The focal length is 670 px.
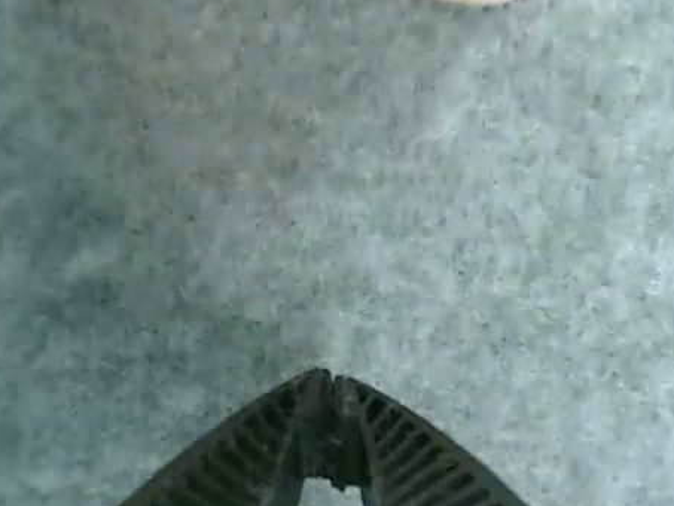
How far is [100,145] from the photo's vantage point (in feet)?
0.488

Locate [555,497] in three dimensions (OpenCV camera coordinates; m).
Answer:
(0.044, 0.049, 0.131)

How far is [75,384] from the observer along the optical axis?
0.140 m

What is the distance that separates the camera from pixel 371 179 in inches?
5.69

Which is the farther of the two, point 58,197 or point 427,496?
point 58,197

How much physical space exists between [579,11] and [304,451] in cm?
11.2

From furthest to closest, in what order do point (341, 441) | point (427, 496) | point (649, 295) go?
point (649, 295) → point (341, 441) → point (427, 496)

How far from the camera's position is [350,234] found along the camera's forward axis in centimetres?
14.2

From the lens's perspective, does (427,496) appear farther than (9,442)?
No

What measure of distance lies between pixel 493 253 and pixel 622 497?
0.181 feet

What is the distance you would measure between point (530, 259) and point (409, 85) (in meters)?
0.046

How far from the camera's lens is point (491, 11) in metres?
0.150

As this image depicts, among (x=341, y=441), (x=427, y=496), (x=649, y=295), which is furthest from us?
(x=649, y=295)

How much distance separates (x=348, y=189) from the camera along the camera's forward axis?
0.473ft

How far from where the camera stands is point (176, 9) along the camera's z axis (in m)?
0.154

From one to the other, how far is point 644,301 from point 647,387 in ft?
0.058

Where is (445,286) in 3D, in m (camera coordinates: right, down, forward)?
(0.023, 0.007, 0.140)

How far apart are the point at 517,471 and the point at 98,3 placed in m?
0.135

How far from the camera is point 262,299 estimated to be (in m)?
0.141

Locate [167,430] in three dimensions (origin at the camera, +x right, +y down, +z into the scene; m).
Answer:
(-0.034, 0.036, 0.137)

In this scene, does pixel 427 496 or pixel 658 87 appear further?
pixel 658 87

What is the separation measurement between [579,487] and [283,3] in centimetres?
12.1

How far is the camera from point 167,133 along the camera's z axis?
0.487 ft
